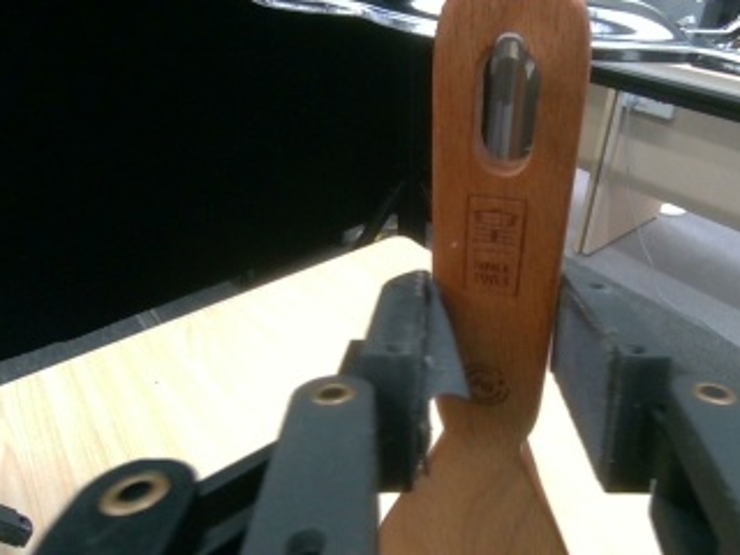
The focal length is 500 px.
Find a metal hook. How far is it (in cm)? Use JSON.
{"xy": [509, 98], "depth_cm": 8.4}
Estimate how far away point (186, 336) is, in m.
0.581
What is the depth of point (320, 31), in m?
0.981
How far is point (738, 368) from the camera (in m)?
1.447
